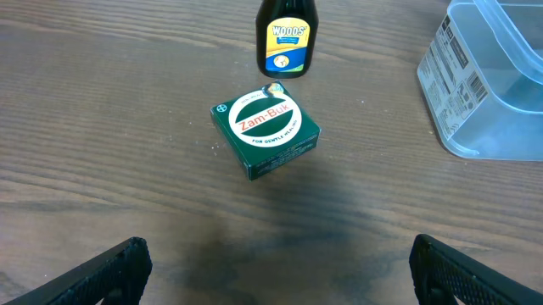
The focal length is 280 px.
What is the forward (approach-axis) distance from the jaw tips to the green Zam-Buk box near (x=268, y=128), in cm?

About 12.6 centimeters.

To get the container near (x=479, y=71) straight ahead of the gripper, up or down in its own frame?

To aim directly at the container near (x=479, y=71), the end effector must shift, in its own frame, up.

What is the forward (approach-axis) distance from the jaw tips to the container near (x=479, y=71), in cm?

About 11.6 centimeters.

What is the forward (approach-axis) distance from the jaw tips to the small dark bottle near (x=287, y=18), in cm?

About 17.3 centimeters.

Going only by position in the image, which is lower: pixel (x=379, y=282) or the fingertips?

In the image, pixel (x=379, y=282) appears lower than the fingertips.

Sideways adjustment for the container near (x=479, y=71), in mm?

That's 138 millimeters to the right.

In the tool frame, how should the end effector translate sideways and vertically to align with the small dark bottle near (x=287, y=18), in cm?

Shift 1.1 centimeters to the right and 7.2 centimeters up.

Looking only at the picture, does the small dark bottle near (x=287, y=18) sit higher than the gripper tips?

Yes.

